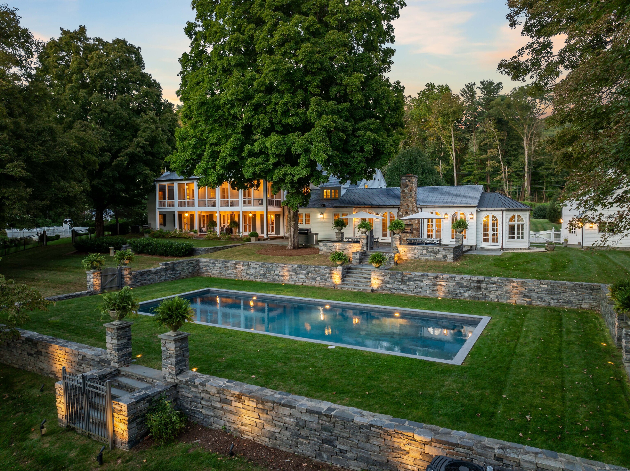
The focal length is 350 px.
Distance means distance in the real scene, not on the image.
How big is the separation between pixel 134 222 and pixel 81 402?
118 feet

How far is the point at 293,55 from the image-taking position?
18141 mm

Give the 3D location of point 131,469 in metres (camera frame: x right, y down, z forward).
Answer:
(-2.94, 3.76, 5.60)

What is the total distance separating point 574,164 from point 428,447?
12.2 meters

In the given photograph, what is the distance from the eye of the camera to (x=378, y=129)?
63.1 feet

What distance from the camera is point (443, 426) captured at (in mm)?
5633

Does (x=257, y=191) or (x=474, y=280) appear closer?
(x=474, y=280)

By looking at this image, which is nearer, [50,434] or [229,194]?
[50,434]

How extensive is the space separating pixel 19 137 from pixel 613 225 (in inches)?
962

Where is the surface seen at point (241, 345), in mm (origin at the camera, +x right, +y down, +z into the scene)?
(-1999, 2986, 9492)

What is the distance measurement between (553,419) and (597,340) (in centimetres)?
498

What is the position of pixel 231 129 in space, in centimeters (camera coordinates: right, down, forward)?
(-457, -582, 1917)

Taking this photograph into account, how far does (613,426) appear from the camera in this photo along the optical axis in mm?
5574

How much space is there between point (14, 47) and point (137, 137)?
1036 centimetres

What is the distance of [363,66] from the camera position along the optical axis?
62.1ft

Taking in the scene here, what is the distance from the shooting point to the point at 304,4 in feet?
60.2

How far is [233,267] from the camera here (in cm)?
1972

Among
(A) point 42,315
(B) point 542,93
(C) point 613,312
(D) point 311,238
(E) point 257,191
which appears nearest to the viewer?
(C) point 613,312

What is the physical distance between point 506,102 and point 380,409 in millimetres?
47706

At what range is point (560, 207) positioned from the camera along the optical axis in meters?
26.0

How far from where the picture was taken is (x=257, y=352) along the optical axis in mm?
8906

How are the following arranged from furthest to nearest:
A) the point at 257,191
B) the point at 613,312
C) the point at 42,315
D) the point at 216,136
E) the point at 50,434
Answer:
the point at 257,191 > the point at 216,136 > the point at 42,315 > the point at 613,312 > the point at 50,434

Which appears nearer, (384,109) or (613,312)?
(613,312)
